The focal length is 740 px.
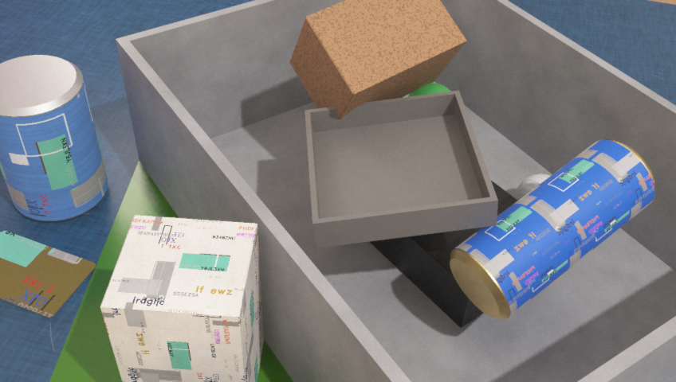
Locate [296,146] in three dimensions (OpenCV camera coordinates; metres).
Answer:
(-0.037, -0.039, 0.647)

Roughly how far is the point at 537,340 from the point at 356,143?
185 mm

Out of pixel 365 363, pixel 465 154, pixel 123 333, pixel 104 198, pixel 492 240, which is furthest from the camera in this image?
pixel 104 198

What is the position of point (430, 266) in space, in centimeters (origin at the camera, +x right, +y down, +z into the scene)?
(6.4, 5.2, 51.0)

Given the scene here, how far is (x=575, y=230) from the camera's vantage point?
0.446 m

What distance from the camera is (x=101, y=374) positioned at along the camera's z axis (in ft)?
1.565

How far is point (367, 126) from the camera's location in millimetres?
537

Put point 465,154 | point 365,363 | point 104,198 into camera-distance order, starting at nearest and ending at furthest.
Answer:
point 365,363, point 465,154, point 104,198

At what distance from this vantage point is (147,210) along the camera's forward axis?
23.12 inches

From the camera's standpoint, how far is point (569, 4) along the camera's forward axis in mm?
862

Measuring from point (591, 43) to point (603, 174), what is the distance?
1.280 feet

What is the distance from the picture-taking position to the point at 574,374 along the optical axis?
48.7 cm

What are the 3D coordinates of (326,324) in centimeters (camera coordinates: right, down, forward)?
(-0.6, 7.1, 38.9)

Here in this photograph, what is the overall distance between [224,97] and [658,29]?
1.669ft

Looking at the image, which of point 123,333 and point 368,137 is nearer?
point 123,333

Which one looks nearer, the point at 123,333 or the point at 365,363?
the point at 365,363

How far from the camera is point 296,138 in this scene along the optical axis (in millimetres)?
656

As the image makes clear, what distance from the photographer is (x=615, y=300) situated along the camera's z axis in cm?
53.4

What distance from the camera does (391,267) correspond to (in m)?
0.549

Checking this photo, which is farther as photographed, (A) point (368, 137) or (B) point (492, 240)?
(A) point (368, 137)

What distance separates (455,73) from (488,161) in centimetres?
10.2

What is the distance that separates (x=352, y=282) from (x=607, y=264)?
19.6 cm

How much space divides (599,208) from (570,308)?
106 millimetres
